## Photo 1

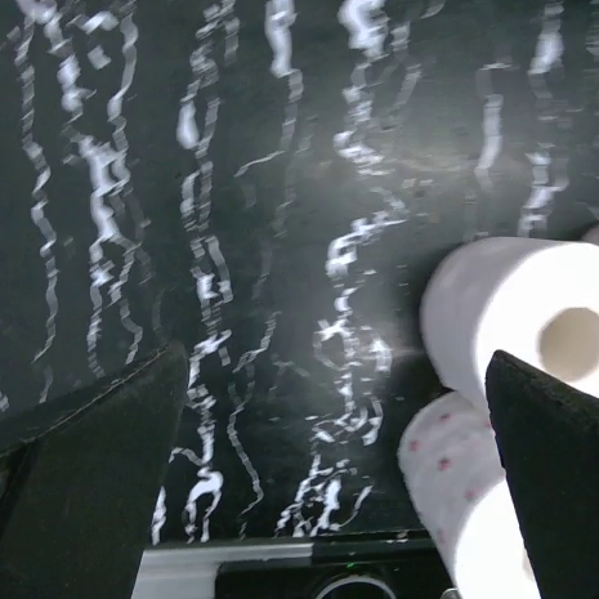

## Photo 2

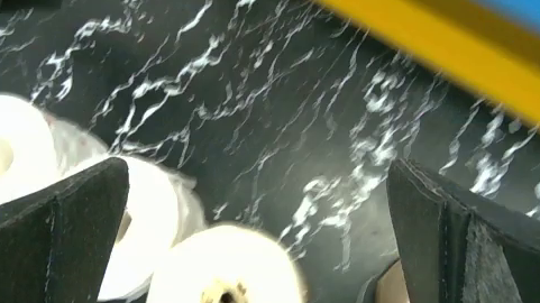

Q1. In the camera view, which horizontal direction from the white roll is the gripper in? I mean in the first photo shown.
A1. left

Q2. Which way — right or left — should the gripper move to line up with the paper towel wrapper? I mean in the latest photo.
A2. left

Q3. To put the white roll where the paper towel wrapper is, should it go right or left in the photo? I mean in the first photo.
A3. right

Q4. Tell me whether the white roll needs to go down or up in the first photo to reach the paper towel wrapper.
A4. up

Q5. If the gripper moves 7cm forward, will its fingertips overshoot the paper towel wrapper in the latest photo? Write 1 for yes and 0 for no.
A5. 0

